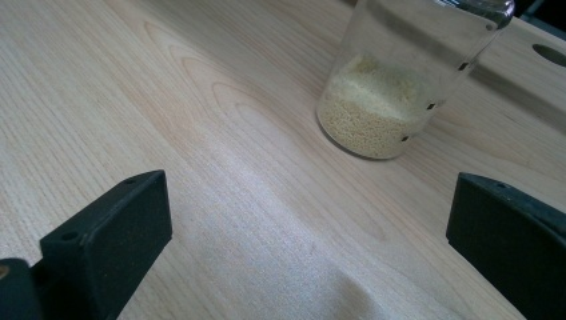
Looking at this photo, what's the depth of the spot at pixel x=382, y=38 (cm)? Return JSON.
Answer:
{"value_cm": 12.0}
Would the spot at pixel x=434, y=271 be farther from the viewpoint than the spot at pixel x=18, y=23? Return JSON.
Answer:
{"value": false}
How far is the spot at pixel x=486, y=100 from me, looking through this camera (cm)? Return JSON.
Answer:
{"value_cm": 23.2}
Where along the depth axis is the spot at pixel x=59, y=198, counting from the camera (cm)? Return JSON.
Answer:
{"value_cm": 11.0}
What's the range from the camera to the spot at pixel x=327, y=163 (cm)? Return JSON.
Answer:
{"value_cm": 15.1}
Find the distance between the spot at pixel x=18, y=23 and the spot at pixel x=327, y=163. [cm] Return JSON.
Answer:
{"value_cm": 19.5}
